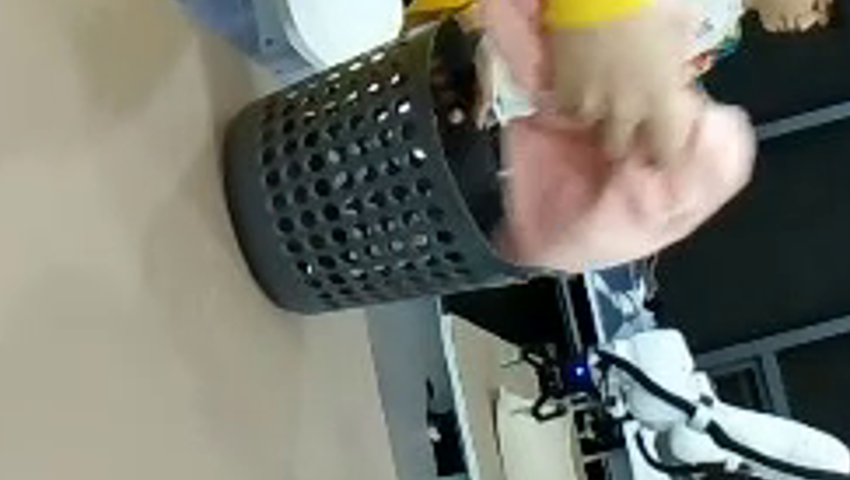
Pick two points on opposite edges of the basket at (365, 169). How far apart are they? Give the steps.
Actual size: about 19.6 cm
Opposite edges: (337, 67), (393, 299)
Size in pixels = sqrt((393 - 337)^2 + (299 - 67)^2) = 239 px
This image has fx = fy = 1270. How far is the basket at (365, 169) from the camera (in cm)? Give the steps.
Distance from the camera = focal length * actual size / size in pixels = 1270 * 19.6 / 239 = 104.2 cm
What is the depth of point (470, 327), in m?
2.241
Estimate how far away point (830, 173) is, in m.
4.510
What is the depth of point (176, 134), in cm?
95.4
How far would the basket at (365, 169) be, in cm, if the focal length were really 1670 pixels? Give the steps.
Distance from the camera = focal length * actual size / size in pixels = 1670 * 19.6 / 239 = 137.0 cm
